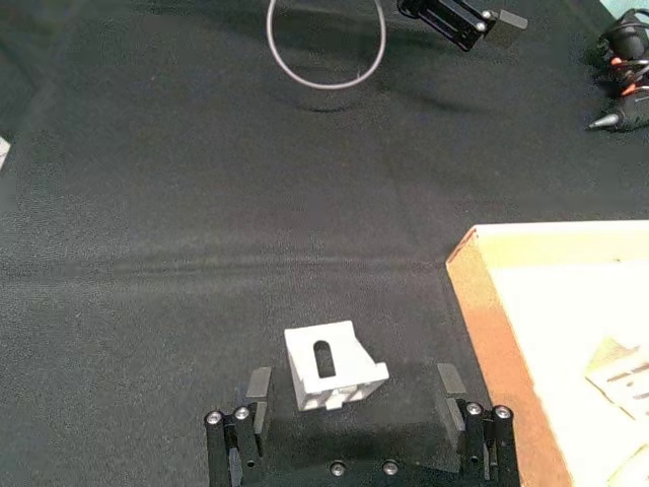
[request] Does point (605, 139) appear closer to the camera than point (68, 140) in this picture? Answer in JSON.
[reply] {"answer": false}
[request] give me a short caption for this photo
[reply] a white slotted part sits between the open jaws of a black gripper on a dark cloth surface.
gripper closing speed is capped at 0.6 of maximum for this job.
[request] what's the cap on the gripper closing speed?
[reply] 0.6 of maximum
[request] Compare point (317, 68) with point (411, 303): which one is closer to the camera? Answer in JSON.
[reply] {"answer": "point (411, 303)"}
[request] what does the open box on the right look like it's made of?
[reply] it looks like cardboard or wood.
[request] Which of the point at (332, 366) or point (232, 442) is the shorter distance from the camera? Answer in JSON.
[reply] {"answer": "point (232, 442)"}
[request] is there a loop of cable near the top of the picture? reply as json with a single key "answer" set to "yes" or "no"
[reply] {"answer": "yes"}
